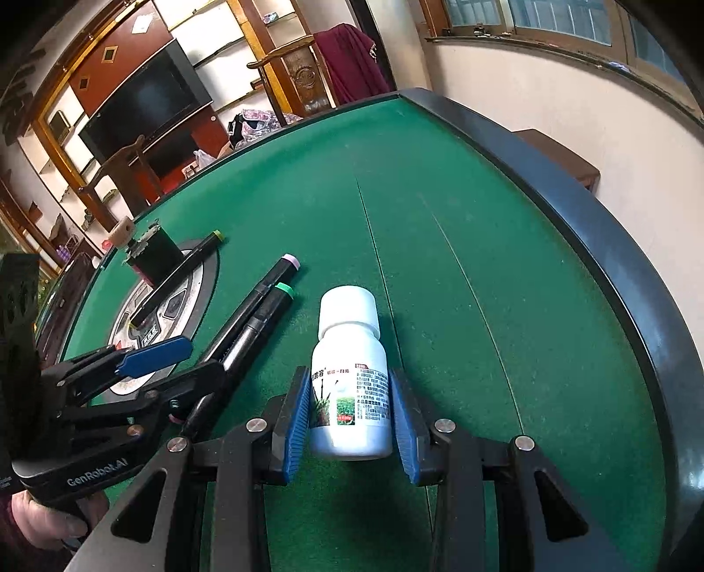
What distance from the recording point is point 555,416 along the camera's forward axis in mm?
90

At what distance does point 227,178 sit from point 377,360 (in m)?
0.44

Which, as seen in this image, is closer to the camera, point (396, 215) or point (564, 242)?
point (564, 242)

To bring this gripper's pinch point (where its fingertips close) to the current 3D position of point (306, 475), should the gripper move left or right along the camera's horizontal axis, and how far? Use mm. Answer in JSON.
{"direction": "left", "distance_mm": 21}

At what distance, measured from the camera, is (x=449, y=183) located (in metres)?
0.21

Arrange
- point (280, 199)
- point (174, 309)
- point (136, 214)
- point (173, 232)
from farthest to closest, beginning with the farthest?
1. point (136, 214)
2. point (173, 232)
3. point (280, 199)
4. point (174, 309)

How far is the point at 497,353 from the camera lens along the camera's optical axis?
0.12 m

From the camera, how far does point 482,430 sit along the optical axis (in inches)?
4.00

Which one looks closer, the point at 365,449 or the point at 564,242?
the point at 365,449

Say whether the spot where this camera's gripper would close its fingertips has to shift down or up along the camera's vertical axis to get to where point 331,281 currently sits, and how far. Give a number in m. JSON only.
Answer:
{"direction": "up", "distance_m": 0.052}

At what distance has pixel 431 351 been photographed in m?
0.13

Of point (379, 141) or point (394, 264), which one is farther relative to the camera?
point (379, 141)

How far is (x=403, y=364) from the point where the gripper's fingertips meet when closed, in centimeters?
2.8

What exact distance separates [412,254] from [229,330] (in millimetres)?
130

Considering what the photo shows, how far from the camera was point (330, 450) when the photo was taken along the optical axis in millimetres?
90

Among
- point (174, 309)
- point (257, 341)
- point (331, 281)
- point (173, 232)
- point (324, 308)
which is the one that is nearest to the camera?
point (324, 308)

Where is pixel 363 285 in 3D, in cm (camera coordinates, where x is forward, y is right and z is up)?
(17.2, 1.0, 1.2)

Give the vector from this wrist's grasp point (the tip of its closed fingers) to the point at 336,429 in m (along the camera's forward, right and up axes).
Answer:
(-0.037, -0.005, -0.010)

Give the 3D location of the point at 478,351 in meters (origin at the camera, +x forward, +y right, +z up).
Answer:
(0.124, 0.066, -0.024)

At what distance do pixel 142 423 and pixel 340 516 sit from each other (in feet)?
0.33

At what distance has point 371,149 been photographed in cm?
28.5

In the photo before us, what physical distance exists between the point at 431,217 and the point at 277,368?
0.15 m

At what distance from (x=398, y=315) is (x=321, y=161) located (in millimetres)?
250

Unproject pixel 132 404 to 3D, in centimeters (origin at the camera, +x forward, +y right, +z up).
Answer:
(9.0, -10.1, -4.7)

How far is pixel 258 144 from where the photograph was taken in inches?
18.07

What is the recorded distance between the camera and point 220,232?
26.1cm
